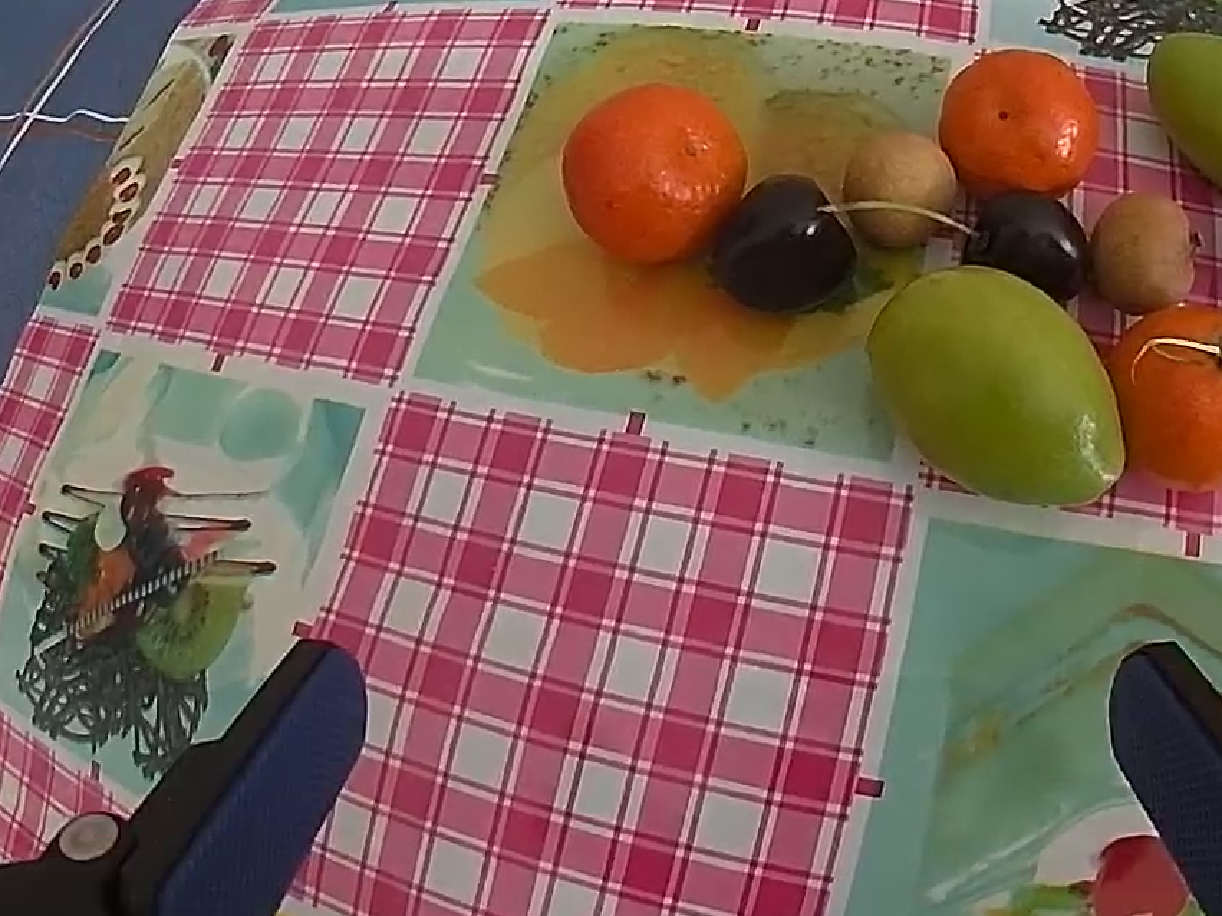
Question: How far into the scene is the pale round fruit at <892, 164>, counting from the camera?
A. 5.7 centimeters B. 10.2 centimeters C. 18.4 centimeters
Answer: C.

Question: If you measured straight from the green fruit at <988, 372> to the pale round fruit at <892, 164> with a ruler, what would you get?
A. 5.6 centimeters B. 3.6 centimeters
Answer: A.

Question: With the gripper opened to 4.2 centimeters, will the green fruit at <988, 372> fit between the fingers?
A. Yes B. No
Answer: B.

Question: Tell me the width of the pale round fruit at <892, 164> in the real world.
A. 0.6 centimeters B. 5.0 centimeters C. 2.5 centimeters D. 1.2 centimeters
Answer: C.

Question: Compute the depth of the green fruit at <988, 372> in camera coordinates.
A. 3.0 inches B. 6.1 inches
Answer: B.

